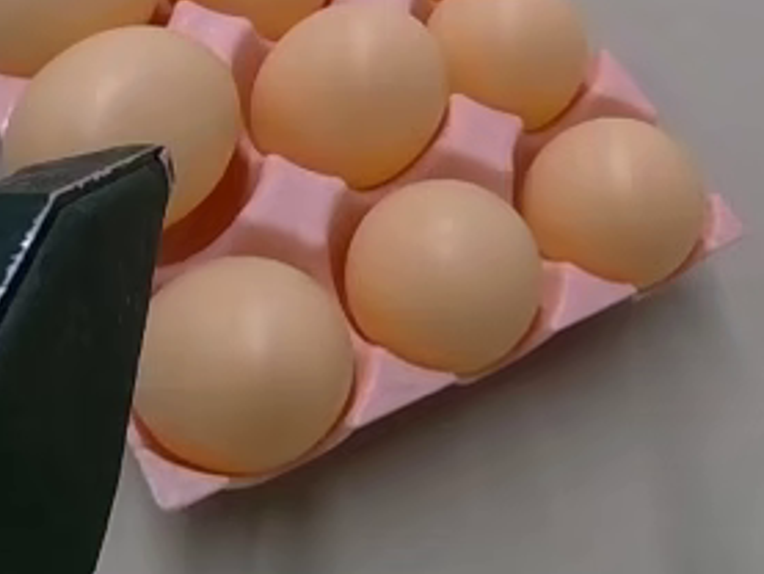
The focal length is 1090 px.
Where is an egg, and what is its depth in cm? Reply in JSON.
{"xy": [249, 362], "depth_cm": 18.6}
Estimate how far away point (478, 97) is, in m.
0.247
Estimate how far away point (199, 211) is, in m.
0.225
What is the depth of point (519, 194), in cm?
24.3
